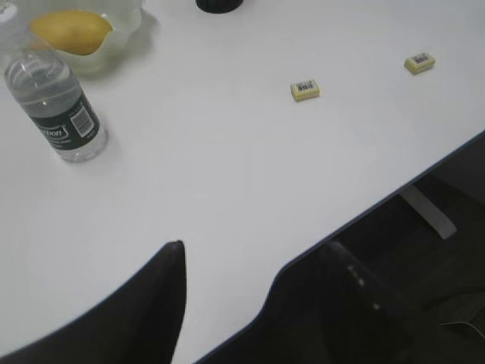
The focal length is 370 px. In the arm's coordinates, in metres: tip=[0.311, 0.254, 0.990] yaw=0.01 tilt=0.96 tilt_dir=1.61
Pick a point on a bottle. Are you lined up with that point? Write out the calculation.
Bottle: at (61, 109)
Spot straight below the gripper: below the image
Error right in the image ~ -0.188 m
Error up in the image ~ 0.212 m
Image right, in the arm's axes = (cos(yaw), sin(yaw)) = (cos(0.01), sin(0.01)) = (1.000, 0.010)
Image up, in the arm's axes = (-sin(yaw), cos(yaw)) = (-0.010, 1.000)
Move = error right * image right + error up * image up = -0.188 * (1.000, 0.010) + 0.212 * (-0.010, 1.000) = (-0.190, 0.210) m
New position = tip + move = (0.311, 0.254) + (-0.190, 0.210) = (0.121, 0.464) m
Distance to move = sqrt((-0.190)**2 + 0.210**2) = 0.283 m
Lined up (within 0.02 m)? 0.283 >= 0.02, so no
